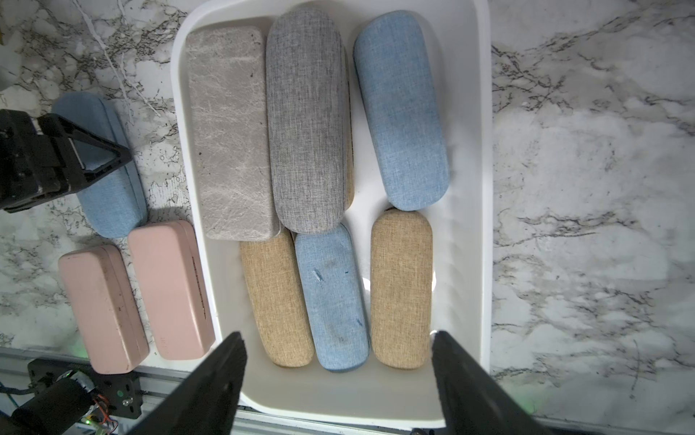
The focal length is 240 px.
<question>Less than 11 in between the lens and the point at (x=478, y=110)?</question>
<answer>Yes</answer>
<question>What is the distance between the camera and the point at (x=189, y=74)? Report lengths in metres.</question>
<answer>0.201 m</answer>
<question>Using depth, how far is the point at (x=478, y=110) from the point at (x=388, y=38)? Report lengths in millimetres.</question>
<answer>97 mm</answer>
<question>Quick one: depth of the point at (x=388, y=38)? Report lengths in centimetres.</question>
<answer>21.0 cm</answer>
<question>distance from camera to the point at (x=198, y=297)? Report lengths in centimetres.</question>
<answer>30.1 cm</answer>
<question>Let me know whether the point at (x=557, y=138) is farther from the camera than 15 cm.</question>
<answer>Yes</answer>
